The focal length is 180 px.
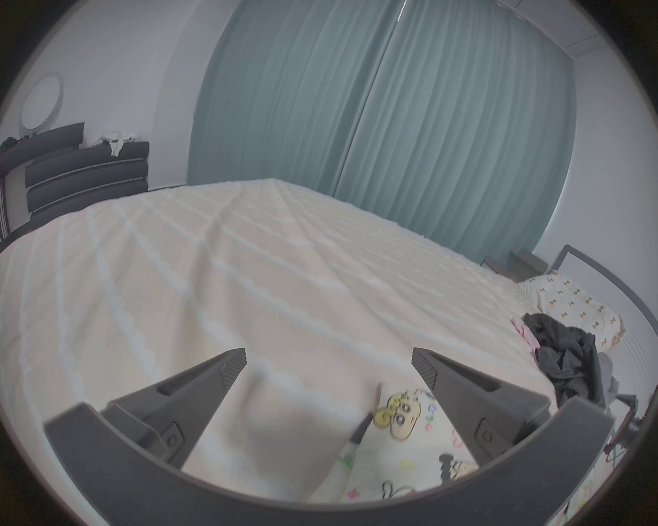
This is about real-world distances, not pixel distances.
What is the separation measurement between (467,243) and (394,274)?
1.157m

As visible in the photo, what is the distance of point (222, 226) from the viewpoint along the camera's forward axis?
0.311 m

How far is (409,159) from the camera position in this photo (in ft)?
3.272

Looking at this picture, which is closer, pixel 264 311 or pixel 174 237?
pixel 264 311

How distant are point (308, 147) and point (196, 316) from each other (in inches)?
51.70

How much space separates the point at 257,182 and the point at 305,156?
555 millimetres

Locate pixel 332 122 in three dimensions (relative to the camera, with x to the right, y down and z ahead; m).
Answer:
(0.027, -0.954, 1.013)

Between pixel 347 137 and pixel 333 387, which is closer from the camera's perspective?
pixel 333 387

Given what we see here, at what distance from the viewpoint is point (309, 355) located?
0.514ft

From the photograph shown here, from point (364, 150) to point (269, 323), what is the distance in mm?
1232

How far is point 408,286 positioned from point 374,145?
1077 millimetres

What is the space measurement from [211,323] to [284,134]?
1.418 metres

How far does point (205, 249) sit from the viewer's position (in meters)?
0.233

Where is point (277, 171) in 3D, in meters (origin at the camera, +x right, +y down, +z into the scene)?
(-0.392, -0.711, 1.250)

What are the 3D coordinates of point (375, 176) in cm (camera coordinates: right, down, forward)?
(31.7, -58.3, 110.2)

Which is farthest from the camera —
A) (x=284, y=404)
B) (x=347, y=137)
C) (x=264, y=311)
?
(x=347, y=137)

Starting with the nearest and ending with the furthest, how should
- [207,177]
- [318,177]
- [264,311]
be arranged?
[264,311] → [318,177] → [207,177]

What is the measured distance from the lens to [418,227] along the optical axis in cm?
116.1

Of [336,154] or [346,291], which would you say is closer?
[346,291]

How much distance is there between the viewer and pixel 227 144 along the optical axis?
4.109 feet

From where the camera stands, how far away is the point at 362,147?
1.044 metres

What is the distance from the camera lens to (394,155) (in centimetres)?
101.3

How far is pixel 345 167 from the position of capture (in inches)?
44.28
